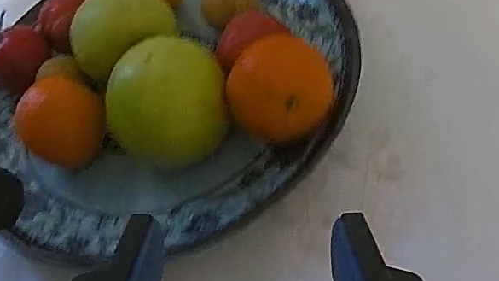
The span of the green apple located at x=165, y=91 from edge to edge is 4.1 centimetres.
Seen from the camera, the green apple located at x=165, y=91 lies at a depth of 16.8 centimetres.
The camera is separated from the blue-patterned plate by 18.5 centimetres.
